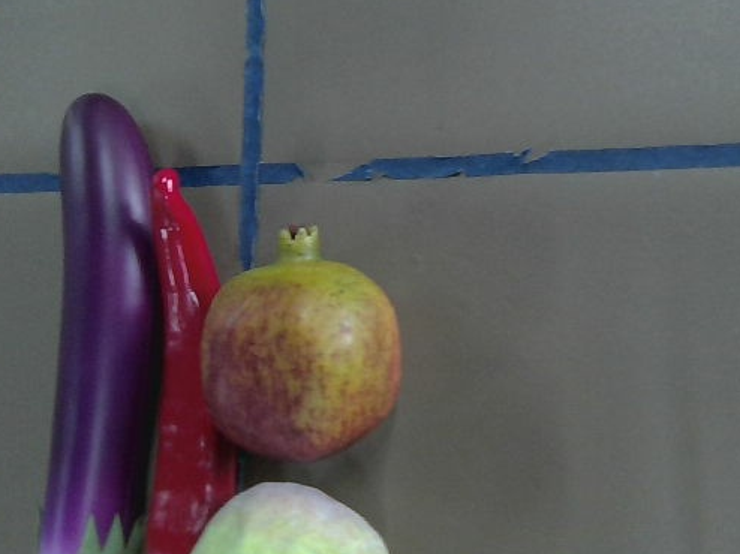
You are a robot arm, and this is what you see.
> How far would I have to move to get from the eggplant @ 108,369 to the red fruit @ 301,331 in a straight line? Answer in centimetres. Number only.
10.5
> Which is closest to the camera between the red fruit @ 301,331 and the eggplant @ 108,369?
red fruit
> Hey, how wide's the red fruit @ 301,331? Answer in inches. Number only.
3.1
